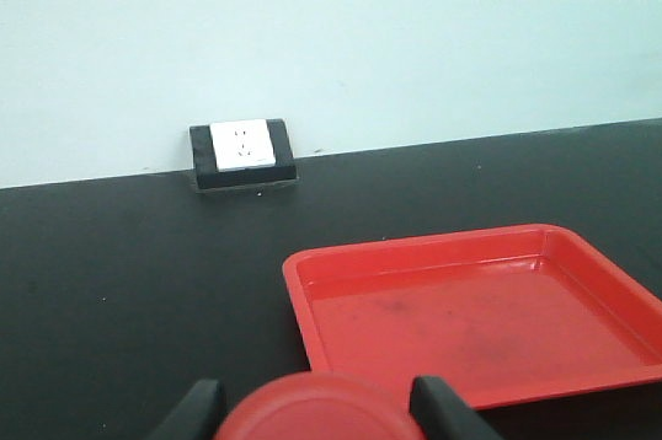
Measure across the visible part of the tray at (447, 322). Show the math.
Physical size ~ 32.8 cm
Edges: (302, 339), (655, 298)
Size in pixels = sqrt((655 - 302)**2 + (339 - 298)**2) = 355 px
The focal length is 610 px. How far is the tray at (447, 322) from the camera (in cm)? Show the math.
Depth = focal length * physical size / size in pixels = 610 * 32.8 / 355 = 56.4 cm
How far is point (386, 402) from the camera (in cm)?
10.7
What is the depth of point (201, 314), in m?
0.619
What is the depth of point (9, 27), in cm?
81.1
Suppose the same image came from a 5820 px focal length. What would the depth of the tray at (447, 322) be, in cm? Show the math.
Depth = focal length * physical size / size in pixels = 5820 * 32.8 / 355 = 537.7 cm
